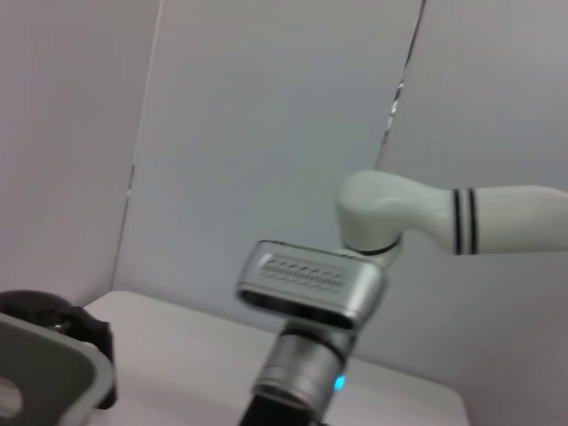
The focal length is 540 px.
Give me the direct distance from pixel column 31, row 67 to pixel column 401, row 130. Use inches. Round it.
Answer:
About 20 inches.
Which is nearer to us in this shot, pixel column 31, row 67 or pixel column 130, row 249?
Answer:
Pixel column 31, row 67.
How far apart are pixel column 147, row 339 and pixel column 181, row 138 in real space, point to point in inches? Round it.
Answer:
About 12 inches.
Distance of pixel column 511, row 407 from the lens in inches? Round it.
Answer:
About 33 inches.
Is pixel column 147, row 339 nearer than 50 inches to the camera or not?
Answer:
Yes.
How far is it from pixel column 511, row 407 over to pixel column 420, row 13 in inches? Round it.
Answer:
About 24 inches.
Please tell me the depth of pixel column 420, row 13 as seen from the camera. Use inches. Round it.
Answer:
About 30 inches.
